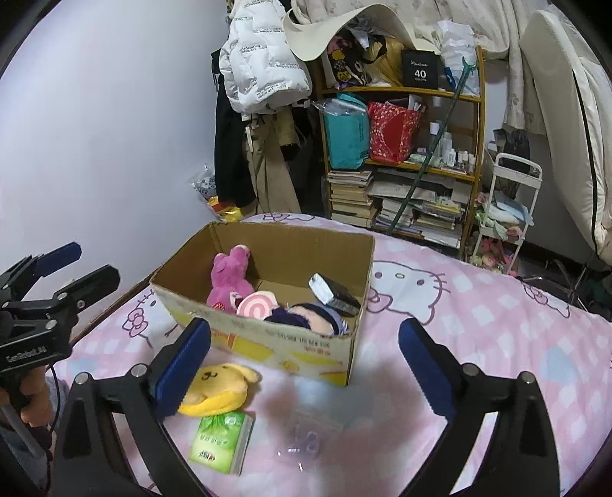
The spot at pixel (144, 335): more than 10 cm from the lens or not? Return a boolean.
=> True
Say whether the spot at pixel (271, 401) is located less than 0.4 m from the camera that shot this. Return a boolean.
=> True
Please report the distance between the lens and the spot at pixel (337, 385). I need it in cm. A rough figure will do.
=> I'd say 24 cm.
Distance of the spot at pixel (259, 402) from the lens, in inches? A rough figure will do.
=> I'd say 9 in.
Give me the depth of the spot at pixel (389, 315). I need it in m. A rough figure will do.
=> Somewhere near 0.30 m.
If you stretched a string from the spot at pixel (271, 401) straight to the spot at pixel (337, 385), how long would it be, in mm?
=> I get 78 mm.
